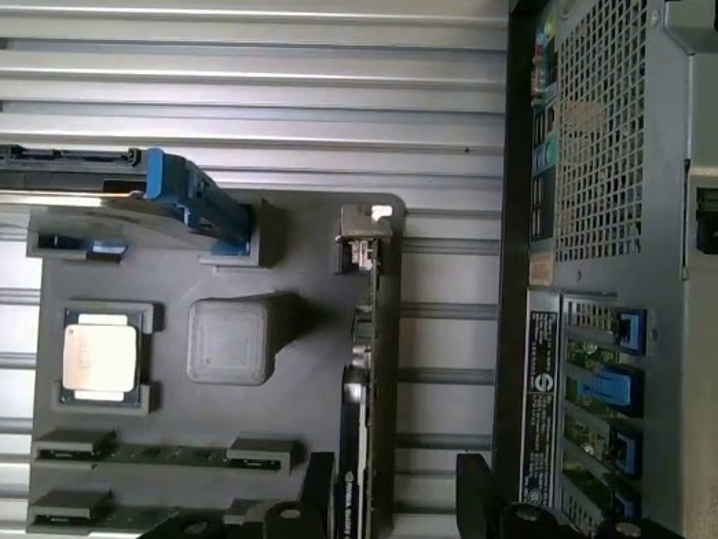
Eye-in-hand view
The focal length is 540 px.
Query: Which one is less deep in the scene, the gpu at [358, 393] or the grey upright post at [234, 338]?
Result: grey upright post
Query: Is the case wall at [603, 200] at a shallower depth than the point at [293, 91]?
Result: yes
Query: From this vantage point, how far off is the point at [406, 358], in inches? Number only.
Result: 13.1
